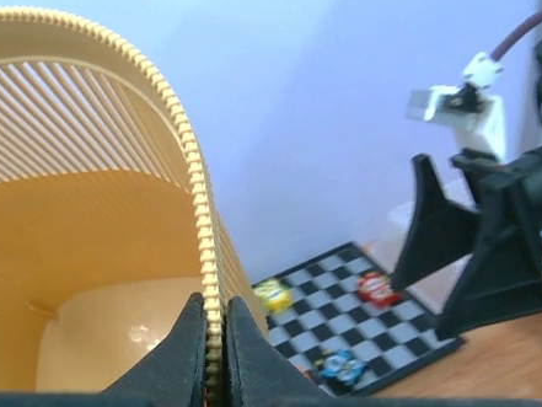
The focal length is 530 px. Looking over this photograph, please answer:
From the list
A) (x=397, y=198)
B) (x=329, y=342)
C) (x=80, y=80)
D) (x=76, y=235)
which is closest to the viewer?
(x=80, y=80)

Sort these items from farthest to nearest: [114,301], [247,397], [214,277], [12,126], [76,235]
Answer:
[114,301]
[76,235]
[12,126]
[214,277]
[247,397]

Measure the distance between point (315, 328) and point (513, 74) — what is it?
2.023 feet

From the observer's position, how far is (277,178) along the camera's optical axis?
931 millimetres

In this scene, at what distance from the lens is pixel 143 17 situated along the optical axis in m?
0.709

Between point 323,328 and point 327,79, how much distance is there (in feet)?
1.351

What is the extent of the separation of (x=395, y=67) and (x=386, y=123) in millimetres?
100

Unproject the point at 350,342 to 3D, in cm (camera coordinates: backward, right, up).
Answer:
(-86.5, 12.8, -22.6)

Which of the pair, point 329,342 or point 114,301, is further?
point 329,342

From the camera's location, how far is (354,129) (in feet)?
3.154

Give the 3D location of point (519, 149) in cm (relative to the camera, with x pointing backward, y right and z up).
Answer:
(-117.1, 51.6, 11.1)

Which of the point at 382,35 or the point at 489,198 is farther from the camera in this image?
the point at 382,35

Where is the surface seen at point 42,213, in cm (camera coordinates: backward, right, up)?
(-24.7, -11.1, -0.5)

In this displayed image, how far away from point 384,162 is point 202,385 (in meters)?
0.980

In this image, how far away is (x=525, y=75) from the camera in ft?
3.549

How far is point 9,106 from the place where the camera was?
0.202 meters

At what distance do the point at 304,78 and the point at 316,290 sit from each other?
14.80 inches

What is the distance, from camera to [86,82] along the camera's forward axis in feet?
0.622

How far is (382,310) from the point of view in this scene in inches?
36.01

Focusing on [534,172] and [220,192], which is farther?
[220,192]

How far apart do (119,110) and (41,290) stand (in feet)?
0.451

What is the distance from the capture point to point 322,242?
105.4 cm

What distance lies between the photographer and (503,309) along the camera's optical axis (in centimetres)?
38.2
